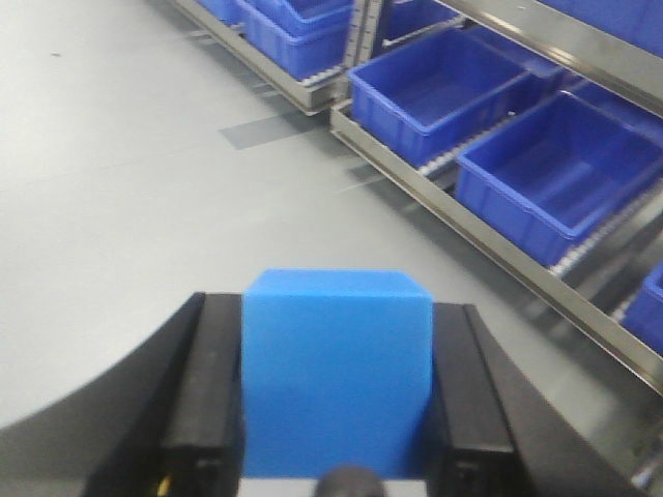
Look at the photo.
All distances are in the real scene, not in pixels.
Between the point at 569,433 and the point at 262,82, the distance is 215 cm.
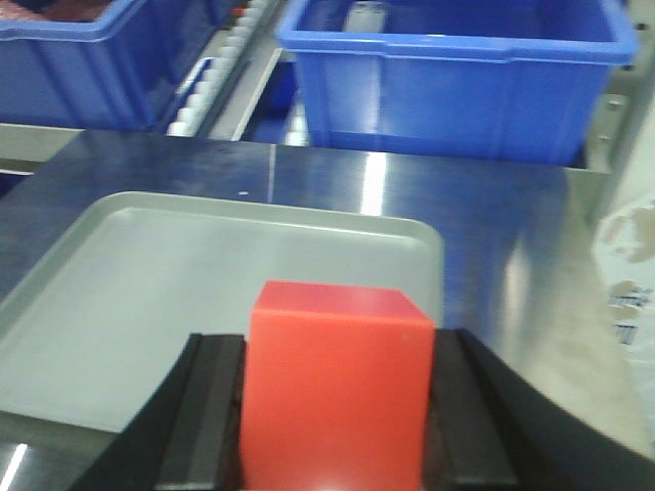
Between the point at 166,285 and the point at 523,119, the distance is 41 cm.
